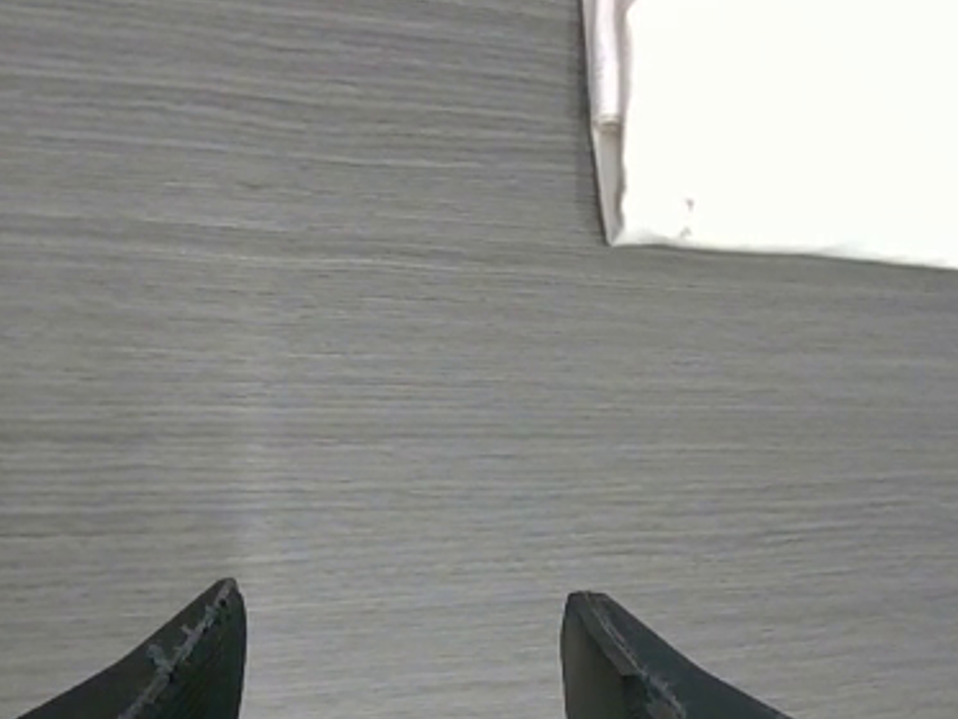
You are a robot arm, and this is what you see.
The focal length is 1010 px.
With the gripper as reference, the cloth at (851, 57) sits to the right.
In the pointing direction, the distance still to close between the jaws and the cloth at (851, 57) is 12.3 inches.
